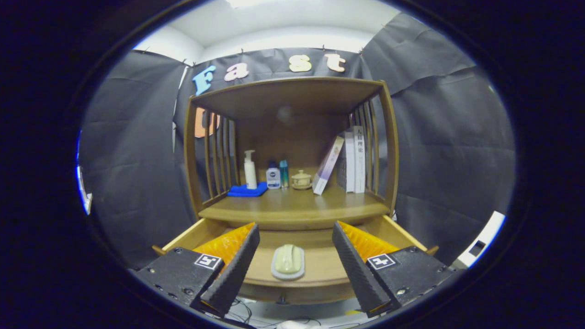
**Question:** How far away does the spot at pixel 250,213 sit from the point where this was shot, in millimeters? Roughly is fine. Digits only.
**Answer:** 382

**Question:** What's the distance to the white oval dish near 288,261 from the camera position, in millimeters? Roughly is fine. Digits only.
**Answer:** 270

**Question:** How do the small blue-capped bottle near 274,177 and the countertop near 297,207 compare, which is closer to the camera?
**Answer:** countertop

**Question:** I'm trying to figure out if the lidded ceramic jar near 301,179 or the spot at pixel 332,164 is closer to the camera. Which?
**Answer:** spot at pixel 332,164

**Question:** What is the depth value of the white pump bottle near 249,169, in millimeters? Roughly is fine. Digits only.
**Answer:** 623

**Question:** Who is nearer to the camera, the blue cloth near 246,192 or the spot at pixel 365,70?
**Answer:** blue cloth near 246,192

